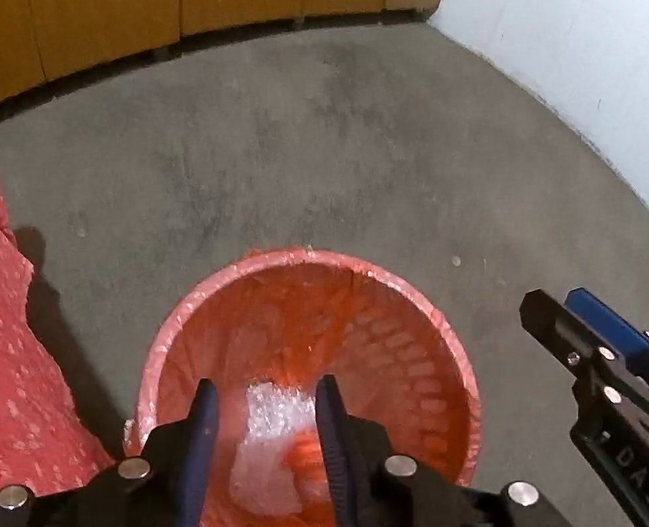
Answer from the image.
Of point (297, 130) and point (332, 86), the one nearer the lens is point (297, 130).
Measured from the camera, point (538, 106) is 1321 millimeters away.
Of the two, point (210, 11) and point (565, 154), the farther is point (565, 154).
Of point (520, 156) and point (115, 73), the camera is farther from point (520, 156).
The vector from point (565, 154) to point (210, 11) has a length of 1161 millimeters.
From point (332, 86) to point (115, 73) it is 584 millimeters.
